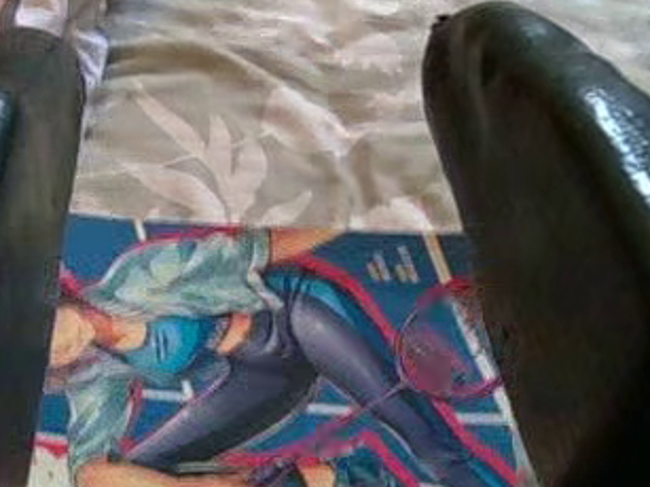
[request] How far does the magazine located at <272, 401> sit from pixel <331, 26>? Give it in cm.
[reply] About 23.2cm
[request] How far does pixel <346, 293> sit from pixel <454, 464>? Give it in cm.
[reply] About 7.4cm
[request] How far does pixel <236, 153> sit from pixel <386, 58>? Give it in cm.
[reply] About 10.7cm
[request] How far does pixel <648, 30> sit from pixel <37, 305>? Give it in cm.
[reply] About 47.3cm
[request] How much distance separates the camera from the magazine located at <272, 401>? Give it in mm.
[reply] About 304mm
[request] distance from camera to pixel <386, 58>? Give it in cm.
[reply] About 44.5cm
